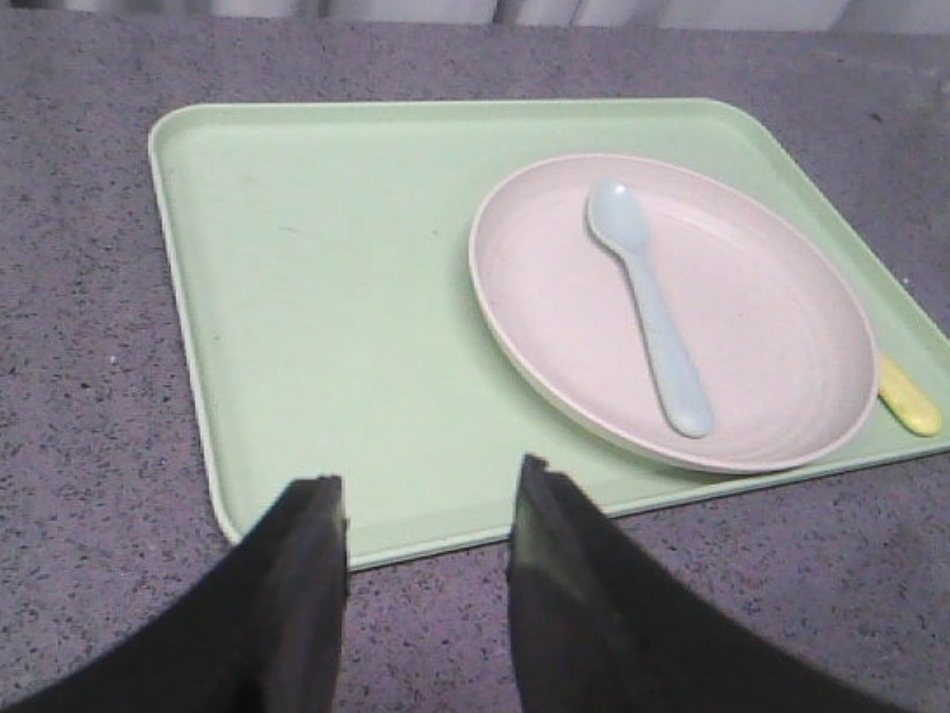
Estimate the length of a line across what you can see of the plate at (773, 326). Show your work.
True size ≈ 19.7 cm
Edge pixels: (476, 216), (868, 413)
Size in the image = √((868 - 476)² + (413 - 216)²) = 439 px
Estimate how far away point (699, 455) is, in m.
0.369
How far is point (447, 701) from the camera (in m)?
0.292
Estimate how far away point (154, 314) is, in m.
0.374
